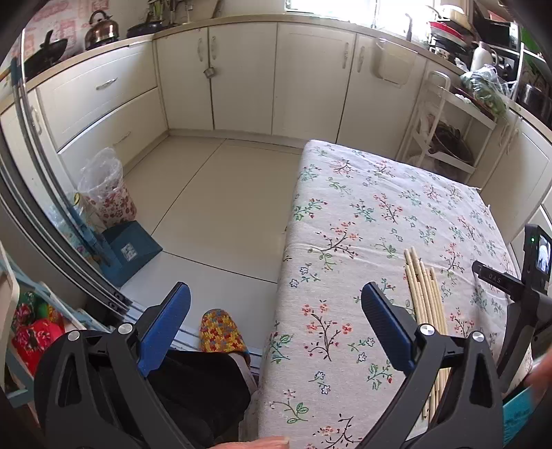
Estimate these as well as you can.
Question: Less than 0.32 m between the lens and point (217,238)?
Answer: Nope.

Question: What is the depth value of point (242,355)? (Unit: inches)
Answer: It's roughly 17.3 in from the lens.

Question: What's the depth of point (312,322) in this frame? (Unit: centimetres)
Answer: Estimated at 18.5 cm.

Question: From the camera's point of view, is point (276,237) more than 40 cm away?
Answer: Yep.

